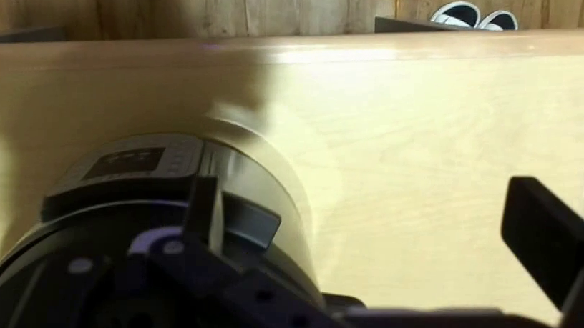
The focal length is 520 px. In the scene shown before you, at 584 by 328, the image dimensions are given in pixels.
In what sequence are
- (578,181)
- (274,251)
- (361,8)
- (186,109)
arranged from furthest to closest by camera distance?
1. (361,8)
2. (578,181)
3. (186,109)
4. (274,251)

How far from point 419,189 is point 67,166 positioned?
15.36 inches

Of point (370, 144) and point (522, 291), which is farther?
point (522, 291)

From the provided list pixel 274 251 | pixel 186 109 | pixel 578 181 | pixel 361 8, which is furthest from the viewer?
pixel 361 8

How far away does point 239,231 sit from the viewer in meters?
0.332

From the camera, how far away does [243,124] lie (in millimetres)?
560

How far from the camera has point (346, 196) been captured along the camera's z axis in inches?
23.62

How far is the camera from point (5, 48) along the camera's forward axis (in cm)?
52.1

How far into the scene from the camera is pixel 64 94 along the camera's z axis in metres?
0.531

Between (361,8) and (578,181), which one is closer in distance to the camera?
(578,181)

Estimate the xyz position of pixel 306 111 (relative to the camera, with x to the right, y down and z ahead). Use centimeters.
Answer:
(1.5, -5.7, 56.3)

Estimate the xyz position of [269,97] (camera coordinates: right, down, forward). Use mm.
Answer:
(-24, -71, 554)

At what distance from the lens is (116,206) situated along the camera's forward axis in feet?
1.164

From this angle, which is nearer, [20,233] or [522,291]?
[20,233]

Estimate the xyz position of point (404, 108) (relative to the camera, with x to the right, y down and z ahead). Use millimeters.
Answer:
(122, -61, 573)

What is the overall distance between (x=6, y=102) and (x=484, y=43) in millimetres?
503

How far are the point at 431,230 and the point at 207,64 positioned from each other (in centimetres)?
32.1

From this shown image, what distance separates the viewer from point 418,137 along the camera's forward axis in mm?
585

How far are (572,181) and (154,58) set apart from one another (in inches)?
19.25

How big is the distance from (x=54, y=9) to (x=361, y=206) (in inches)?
37.97

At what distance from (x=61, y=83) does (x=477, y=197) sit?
0.474m

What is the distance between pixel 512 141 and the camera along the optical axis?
598 mm

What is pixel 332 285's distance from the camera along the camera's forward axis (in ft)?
2.084
